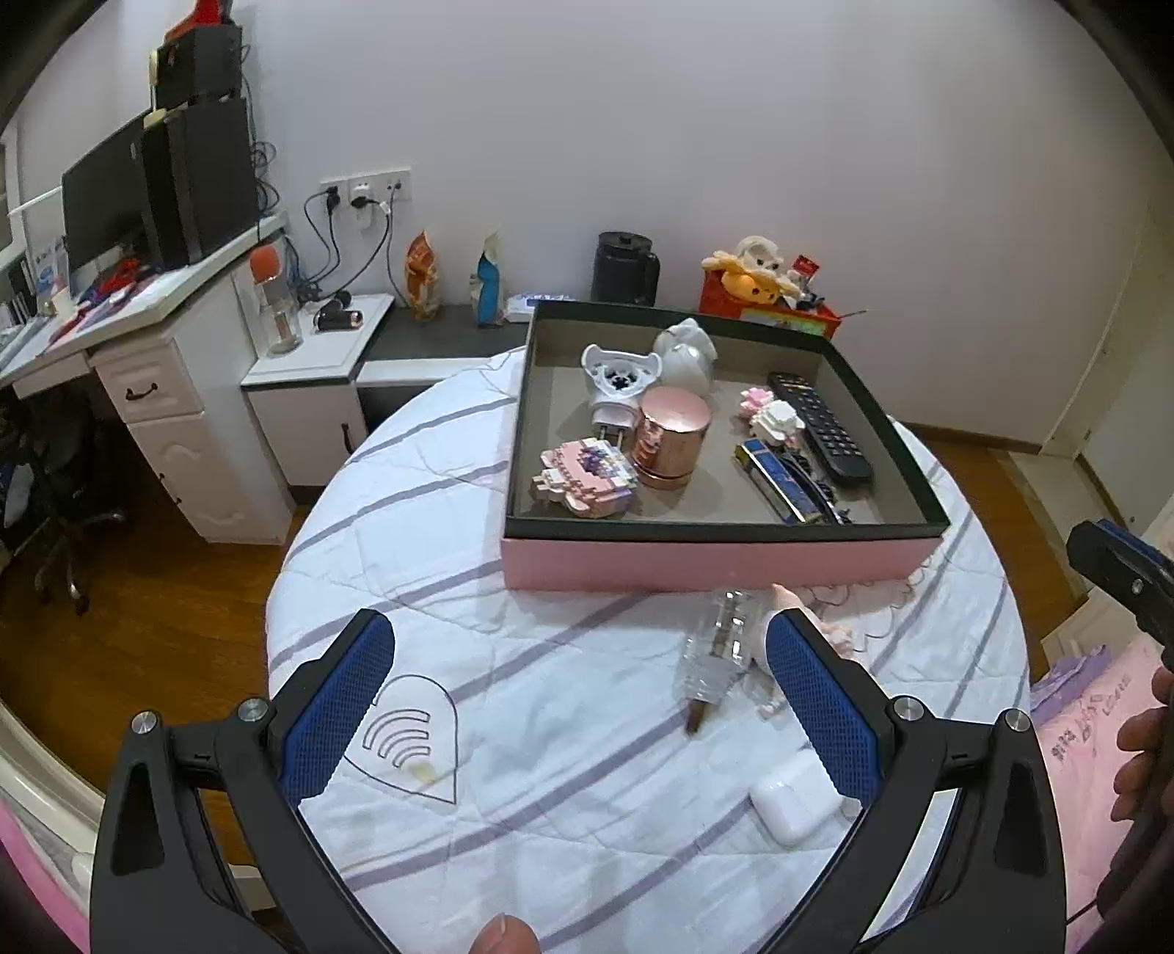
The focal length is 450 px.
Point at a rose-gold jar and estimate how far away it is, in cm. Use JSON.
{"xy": [674, 425], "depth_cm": 26.3}
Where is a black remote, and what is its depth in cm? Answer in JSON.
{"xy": [833, 445], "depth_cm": 31.9}
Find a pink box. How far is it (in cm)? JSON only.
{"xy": [711, 534], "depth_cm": 21.5}
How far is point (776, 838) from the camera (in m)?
0.15
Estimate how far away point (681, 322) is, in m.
0.37
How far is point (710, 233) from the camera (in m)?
1.03
